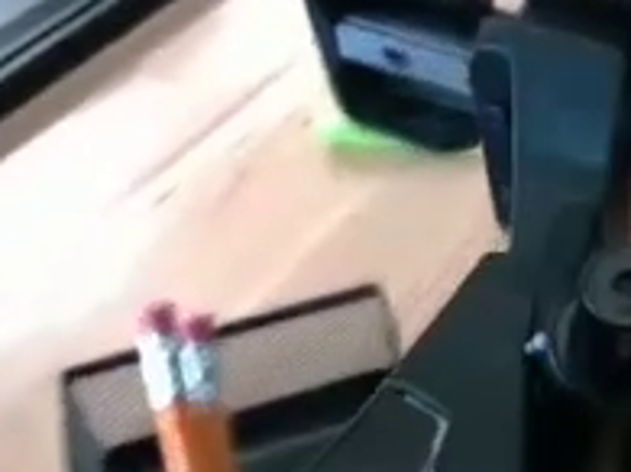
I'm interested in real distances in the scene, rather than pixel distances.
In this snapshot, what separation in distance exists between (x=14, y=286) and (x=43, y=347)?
3.8cm

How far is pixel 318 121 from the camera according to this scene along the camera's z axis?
19.52 inches

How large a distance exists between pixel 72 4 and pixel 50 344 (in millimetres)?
212

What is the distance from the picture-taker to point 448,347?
0.084 meters

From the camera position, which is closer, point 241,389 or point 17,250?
point 241,389

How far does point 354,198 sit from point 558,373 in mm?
381

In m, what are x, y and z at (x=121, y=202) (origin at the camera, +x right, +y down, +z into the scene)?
(-0.082, -0.016, 0.481)

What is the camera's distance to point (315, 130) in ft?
1.616

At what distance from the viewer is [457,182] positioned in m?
0.453

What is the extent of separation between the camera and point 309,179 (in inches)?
18.53

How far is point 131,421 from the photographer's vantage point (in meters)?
0.358

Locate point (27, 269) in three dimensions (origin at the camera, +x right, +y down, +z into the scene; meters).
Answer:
(-0.115, 0.012, 0.462)

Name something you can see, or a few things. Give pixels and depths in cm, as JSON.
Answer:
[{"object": "dark pen", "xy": [619, 311], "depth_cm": 7.6}]

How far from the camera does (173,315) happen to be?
0.743 feet

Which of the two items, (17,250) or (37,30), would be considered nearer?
(17,250)

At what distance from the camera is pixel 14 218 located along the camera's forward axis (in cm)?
48.4

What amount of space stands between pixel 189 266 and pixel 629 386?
374 mm

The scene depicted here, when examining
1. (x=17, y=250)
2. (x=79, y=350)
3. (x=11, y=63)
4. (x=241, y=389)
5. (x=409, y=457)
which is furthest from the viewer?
(x=11, y=63)
